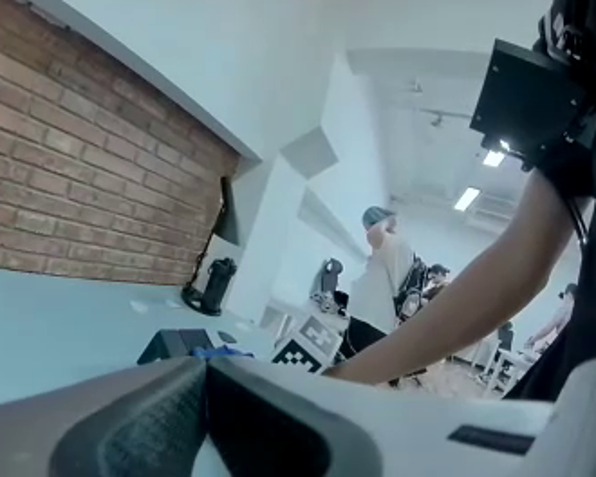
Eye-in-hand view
- Say the depth of pixel (116, 342). Answer in mm.
- 477 mm
- Say the depth of pixel (71, 161). Answer in mm.
- 544 mm
- Say the depth of pixel (423, 109). Answer in mm.
- 2709 mm
- Say the depth of pixel (311, 53). Answer in mm.
- 1217 mm
- Say the depth of pixel (125, 179). Answer in mm.
- 725 mm
